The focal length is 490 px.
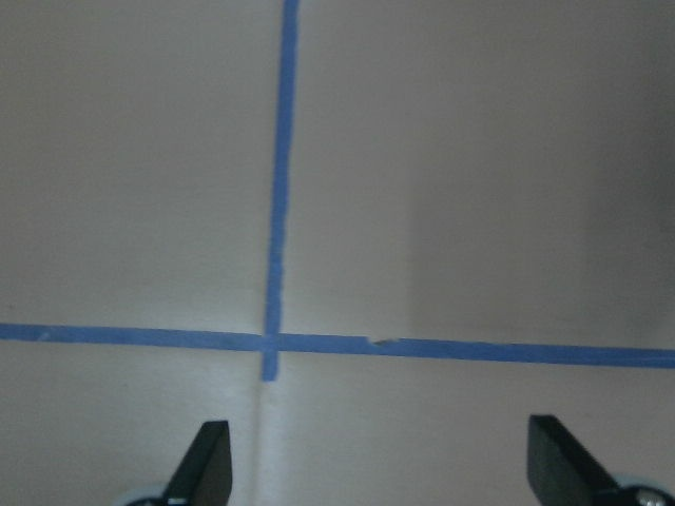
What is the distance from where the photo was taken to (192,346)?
28.3 centimetres

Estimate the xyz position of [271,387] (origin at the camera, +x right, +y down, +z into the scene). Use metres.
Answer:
(-0.038, 0.076, 0.277)

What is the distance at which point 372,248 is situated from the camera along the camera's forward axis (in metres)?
0.274

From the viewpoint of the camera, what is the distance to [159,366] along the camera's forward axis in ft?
0.934

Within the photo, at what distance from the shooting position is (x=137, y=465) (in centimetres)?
28.4

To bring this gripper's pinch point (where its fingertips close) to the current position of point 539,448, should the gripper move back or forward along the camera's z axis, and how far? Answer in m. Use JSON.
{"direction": "back", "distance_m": 0.023}

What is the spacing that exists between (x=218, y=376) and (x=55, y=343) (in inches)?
4.05

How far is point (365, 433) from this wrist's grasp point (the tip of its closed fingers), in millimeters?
118

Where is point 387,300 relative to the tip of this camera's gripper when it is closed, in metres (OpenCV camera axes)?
(0.015, -0.031, 0.112)

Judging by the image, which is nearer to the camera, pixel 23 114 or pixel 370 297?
pixel 370 297

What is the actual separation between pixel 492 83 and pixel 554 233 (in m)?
0.089

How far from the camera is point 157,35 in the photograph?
0.959ft

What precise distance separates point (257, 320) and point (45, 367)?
13.3 centimetres

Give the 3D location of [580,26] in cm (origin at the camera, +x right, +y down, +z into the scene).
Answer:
(13.1, -12.3, 26.6)

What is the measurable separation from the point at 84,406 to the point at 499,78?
30.3 centimetres

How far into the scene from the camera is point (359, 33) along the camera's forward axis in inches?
11.00

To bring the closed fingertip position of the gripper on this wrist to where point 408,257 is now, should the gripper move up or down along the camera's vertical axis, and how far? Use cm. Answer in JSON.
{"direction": "up", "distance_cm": 5.5}

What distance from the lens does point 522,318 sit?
0.264 m

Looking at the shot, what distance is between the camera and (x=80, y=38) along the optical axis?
11.71 inches

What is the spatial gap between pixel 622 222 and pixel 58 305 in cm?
32.4

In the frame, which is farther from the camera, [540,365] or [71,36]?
[71,36]

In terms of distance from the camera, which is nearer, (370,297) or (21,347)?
(370,297)

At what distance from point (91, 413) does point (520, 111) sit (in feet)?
0.985

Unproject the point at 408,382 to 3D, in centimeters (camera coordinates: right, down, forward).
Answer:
(3.8, 7.1, 26.9)

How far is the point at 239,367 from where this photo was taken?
280mm
